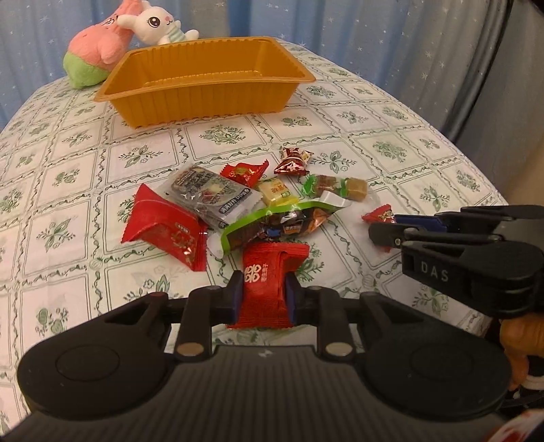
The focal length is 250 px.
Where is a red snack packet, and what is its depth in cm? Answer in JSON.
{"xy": [269, 285], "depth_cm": 13.7}
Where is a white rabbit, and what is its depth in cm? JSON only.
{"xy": [156, 23], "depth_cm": 38.2}
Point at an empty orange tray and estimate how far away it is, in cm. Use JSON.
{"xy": [207, 81], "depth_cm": 24.7}
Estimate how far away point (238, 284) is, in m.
0.118
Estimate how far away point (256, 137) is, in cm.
28.7
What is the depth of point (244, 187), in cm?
20.5
